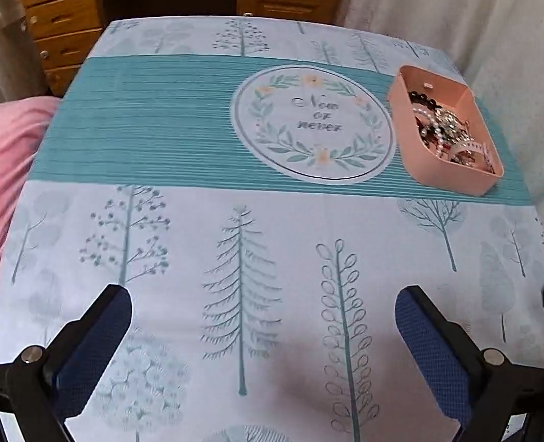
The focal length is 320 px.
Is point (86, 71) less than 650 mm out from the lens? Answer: Yes.
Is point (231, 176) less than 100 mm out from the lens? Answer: No.
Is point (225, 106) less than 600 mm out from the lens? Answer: Yes.
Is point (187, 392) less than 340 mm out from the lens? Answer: Yes.
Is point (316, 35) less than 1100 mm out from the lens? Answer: Yes.
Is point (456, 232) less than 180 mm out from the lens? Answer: No.
